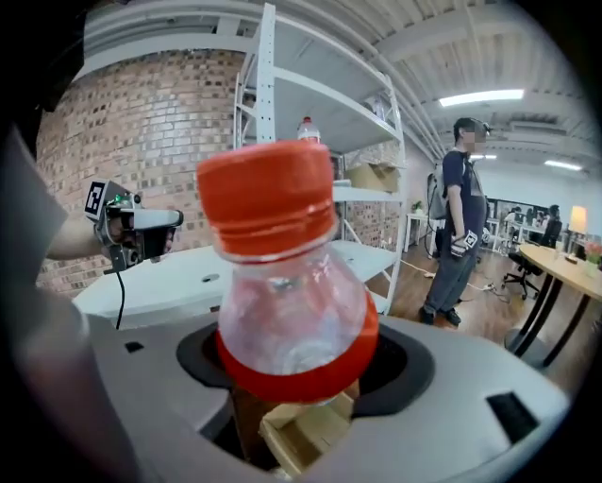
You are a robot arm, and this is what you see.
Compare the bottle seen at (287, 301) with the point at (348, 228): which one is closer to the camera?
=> Of the bottle seen at (287, 301) and the point at (348, 228), the shallower in depth is the bottle seen at (287, 301).
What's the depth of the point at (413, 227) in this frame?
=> In this image, the depth of the point at (413, 227) is roughly 270.6 centimetres.
